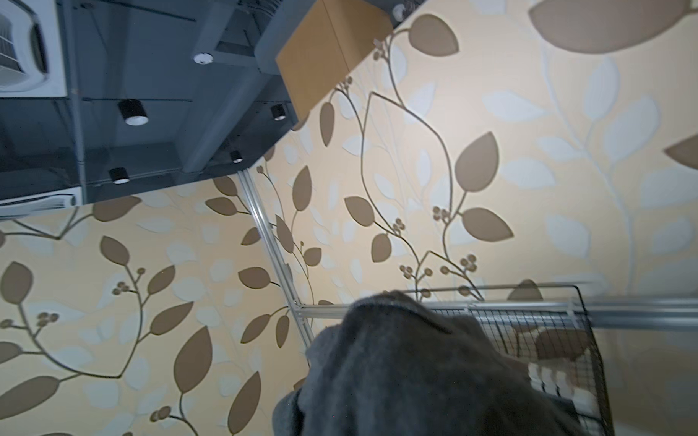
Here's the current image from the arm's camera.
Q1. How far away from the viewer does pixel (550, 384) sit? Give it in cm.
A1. Pixel (550, 384) sits about 33.8 cm away.

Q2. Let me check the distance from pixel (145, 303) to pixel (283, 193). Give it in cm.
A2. Roughly 48.6 cm in a straight line.

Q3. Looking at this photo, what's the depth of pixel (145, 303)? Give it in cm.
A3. The depth is 74.2 cm.

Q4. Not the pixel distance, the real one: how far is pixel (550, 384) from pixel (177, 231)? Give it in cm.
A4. Looks like 96.9 cm.

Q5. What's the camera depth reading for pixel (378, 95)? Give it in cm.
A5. I'd say 55.1 cm.

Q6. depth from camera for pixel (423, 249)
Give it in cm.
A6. 59.6 cm from the camera.

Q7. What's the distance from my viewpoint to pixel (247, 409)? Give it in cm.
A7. Depth: 84.9 cm.

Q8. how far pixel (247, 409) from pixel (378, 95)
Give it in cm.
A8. Just about 96.4 cm.

